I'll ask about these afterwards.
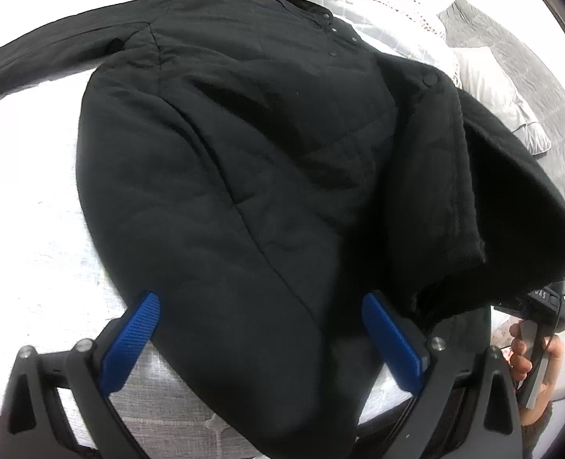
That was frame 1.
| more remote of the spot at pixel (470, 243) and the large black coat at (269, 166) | The large black coat at (269, 166) |
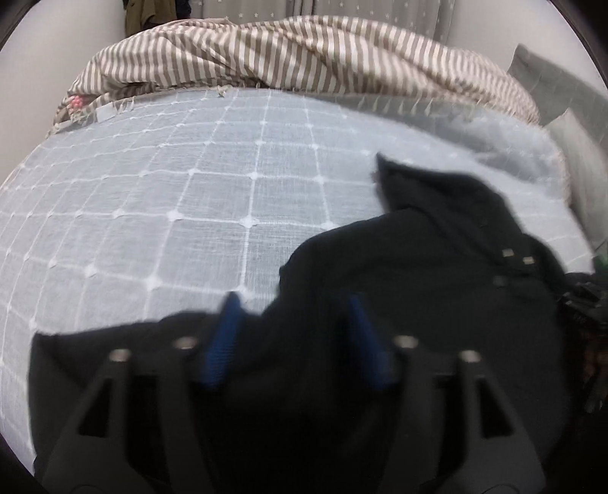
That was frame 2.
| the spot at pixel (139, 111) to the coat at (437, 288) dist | 54 centimetres |
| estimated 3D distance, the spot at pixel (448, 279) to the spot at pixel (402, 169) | 14 centimetres |
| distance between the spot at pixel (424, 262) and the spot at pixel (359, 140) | 22 centimetres |
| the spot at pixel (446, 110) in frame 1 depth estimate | 12 centimetres |
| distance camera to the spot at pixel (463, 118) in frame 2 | 37 centimetres |
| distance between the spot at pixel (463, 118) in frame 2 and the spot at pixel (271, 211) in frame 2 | 49 centimetres |
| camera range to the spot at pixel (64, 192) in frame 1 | 11 centimetres |
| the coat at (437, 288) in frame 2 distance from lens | 14 centimetres |
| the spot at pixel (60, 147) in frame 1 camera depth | 12 centimetres |
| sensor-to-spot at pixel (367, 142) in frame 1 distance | 16 centimetres |
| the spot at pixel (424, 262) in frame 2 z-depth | 16 centimetres |
